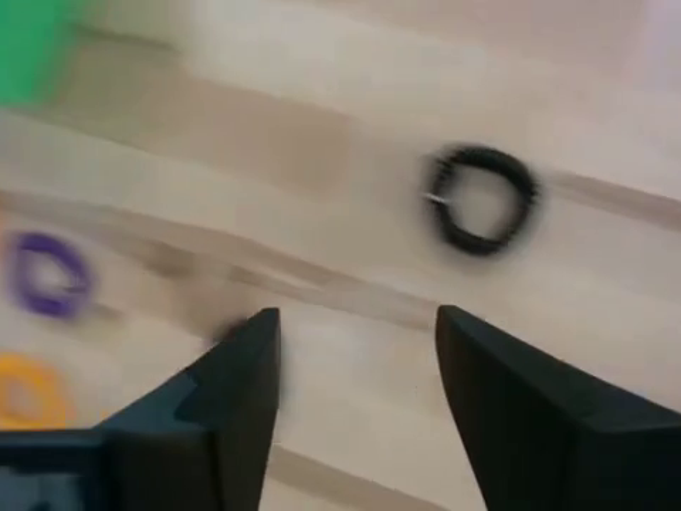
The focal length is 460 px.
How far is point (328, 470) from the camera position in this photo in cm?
24.4

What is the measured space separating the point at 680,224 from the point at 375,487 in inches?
7.55

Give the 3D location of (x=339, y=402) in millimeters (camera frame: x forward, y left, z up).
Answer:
(240, 1, -76)

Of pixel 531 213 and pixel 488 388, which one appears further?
pixel 531 213

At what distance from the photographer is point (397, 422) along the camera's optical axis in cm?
23.6

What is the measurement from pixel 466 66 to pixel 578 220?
8.8cm

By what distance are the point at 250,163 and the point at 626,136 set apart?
0.175 m

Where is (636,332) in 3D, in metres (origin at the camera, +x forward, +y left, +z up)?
(0.215, -0.136, -0.036)

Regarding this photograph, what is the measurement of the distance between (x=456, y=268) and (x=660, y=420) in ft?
0.547

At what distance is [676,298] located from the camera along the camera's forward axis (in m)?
0.212

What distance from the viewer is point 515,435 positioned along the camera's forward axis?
0.242 feet

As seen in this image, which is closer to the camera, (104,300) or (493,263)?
(493,263)

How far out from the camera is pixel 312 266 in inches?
9.25

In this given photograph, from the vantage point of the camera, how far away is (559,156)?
21.3 centimetres

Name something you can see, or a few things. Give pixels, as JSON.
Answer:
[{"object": "black ring", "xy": [483, 199]}]

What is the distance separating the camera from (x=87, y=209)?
0.251m

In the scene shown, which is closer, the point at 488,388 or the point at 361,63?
the point at 488,388

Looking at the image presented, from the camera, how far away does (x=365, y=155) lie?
8.89 inches
